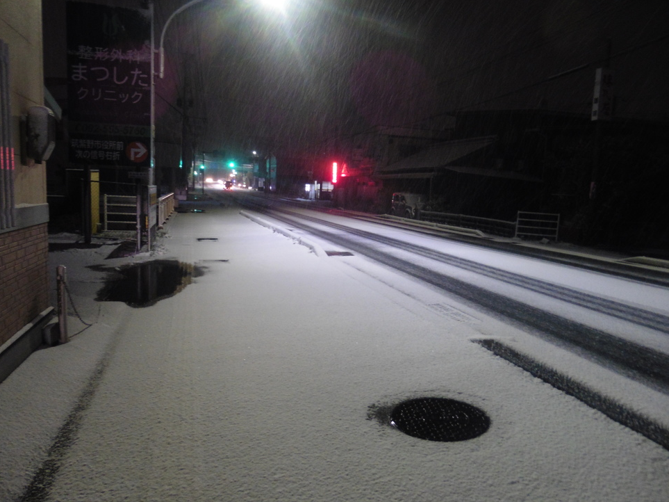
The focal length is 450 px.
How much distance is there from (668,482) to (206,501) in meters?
2.96

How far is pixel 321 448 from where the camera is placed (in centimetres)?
329

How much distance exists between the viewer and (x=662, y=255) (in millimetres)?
18196

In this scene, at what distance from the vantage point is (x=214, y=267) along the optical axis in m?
10.9

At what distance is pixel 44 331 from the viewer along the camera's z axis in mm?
5404

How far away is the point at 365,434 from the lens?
138 inches

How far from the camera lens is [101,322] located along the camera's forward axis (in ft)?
20.8

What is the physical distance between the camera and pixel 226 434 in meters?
3.45

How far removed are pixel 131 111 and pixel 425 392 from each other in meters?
11.3

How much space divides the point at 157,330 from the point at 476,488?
4.56 meters

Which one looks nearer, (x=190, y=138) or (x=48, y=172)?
(x=48, y=172)

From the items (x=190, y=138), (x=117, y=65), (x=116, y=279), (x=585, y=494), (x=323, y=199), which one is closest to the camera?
(x=585, y=494)

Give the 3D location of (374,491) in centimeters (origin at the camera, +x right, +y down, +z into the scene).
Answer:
(25, 150, 282)

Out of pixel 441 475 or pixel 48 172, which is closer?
pixel 441 475

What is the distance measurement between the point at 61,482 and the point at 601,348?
584cm

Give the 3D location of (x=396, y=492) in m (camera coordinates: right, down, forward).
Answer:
(0.38, 1.50, 2.81)

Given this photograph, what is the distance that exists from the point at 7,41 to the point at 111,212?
1360cm

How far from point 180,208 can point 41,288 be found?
30859 millimetres

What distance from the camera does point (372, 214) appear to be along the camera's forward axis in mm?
37533

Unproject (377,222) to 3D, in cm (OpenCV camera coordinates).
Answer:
(277, -186, 2914)

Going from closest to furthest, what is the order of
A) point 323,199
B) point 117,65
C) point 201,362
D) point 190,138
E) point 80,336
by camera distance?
point 201,362 < point 80,336 < point 117,65 < point 190,138 < point 323,199

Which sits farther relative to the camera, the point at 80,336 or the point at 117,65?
the point at 117,65

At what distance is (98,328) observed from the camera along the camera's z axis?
6.10 meters
